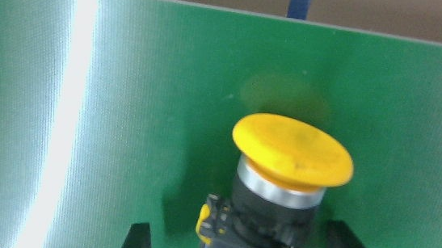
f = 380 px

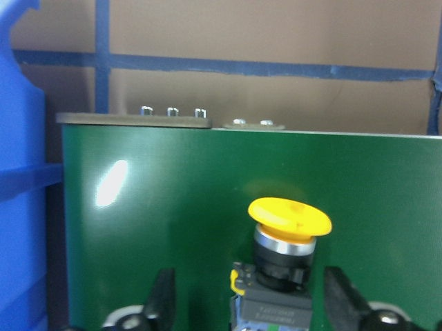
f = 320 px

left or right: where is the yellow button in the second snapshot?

Right.

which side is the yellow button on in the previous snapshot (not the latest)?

Right.

